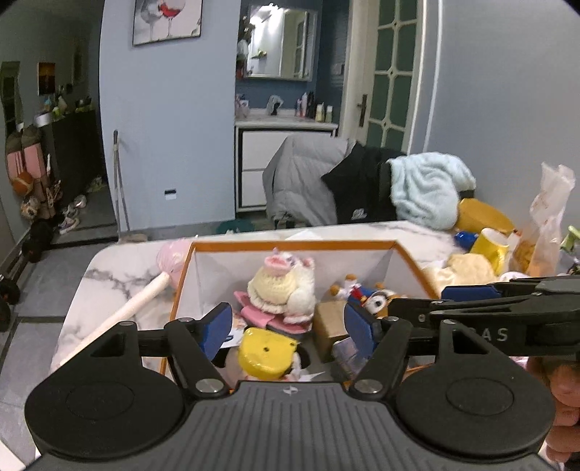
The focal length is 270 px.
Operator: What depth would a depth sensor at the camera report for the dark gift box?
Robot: I don't see any dark gift box in this image.
